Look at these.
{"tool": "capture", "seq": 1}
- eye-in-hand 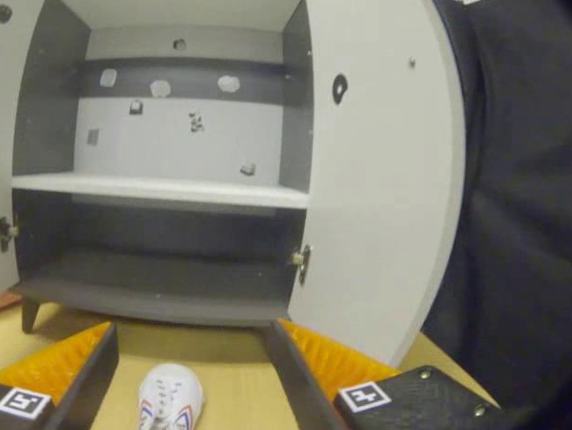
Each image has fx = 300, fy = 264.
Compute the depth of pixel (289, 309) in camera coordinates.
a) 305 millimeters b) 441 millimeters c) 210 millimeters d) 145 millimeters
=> b
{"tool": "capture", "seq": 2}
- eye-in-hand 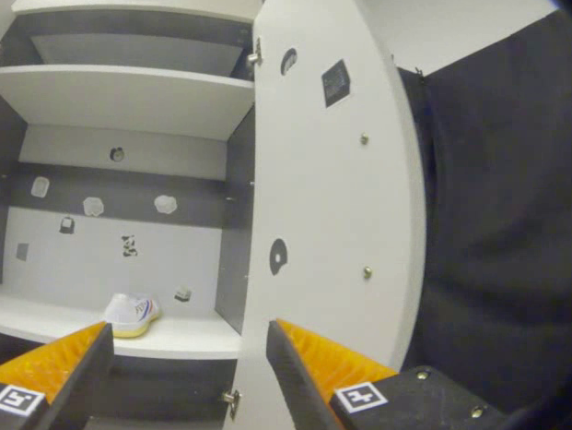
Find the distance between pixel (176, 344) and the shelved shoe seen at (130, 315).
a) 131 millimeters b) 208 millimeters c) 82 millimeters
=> c
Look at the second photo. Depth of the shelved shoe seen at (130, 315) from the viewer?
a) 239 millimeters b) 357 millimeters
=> b
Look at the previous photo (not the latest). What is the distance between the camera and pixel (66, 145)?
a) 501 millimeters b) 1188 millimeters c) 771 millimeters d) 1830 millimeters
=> a
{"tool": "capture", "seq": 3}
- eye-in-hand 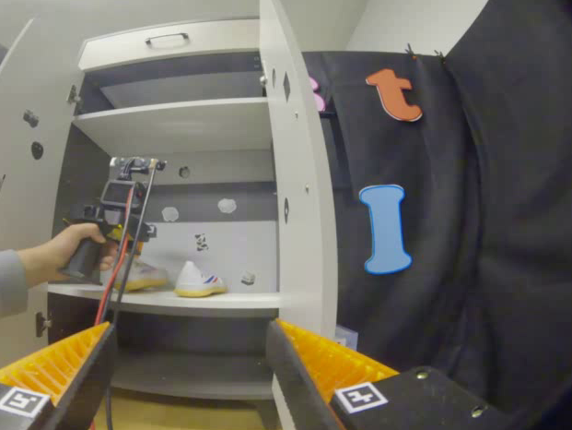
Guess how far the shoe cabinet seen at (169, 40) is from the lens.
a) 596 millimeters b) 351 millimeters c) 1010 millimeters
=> a
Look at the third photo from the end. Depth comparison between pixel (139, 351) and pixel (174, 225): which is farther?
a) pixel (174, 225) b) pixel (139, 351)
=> a
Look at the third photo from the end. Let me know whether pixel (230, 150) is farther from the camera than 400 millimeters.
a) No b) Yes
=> b
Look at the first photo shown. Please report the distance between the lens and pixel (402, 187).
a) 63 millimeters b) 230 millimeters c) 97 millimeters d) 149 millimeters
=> b
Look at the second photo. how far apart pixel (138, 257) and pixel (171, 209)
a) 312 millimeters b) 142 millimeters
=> b
